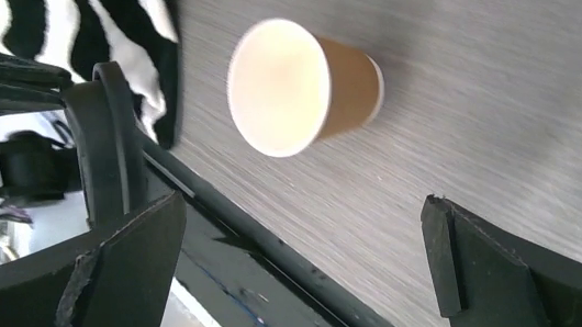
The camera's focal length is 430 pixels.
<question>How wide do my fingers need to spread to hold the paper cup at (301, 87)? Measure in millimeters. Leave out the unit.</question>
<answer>107</answer>
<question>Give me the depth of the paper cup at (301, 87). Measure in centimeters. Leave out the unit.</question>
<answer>26.3</answer>
